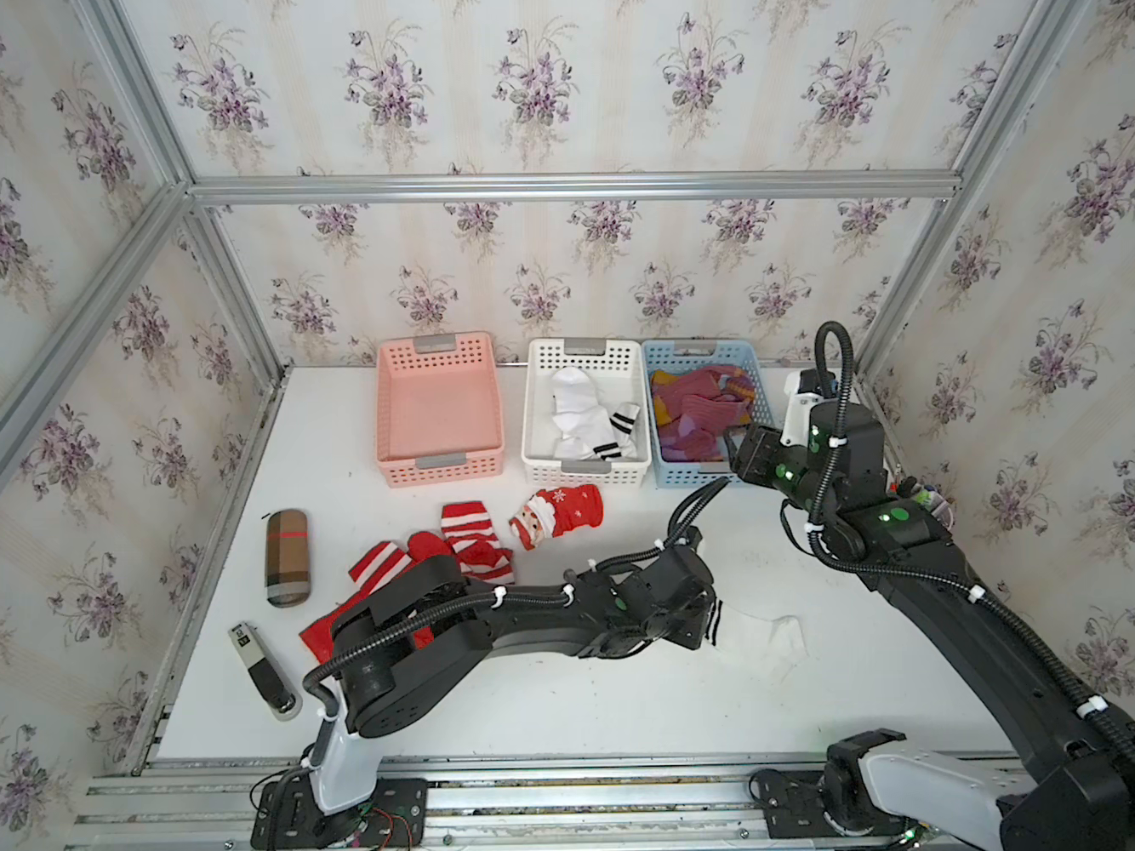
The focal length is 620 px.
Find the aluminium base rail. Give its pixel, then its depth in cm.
(480, 809), 75.5 cm
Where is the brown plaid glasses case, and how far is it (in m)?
(288, 577), 0.908 m
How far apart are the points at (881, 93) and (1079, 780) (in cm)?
88.2
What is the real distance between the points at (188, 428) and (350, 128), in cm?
52.3
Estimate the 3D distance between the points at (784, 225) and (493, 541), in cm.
71.6
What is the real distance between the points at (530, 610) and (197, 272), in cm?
83.9
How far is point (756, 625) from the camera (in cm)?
89.0
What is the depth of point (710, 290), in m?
1.147
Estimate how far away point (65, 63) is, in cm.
74.4
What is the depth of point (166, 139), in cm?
87.3
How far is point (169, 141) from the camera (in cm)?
87.8
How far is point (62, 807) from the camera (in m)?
0.722
